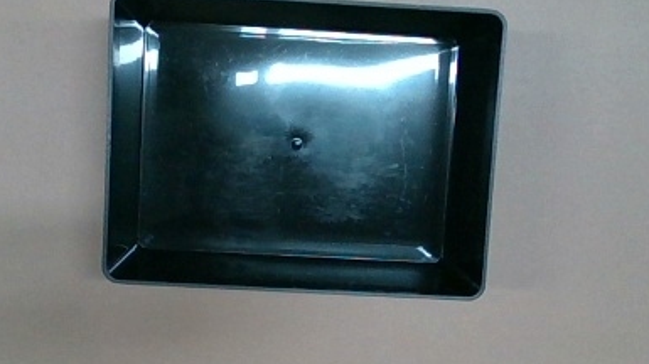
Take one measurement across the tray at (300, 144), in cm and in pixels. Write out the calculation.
Actual span ≈ 33.8 cm
Opposite edges: (110, 133), (492, 154)
Apparent span = √((492 - 110)² + (154 - 133)²) = 383 px
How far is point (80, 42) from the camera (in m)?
0.63
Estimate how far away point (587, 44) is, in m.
0.64
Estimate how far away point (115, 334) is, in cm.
65.6
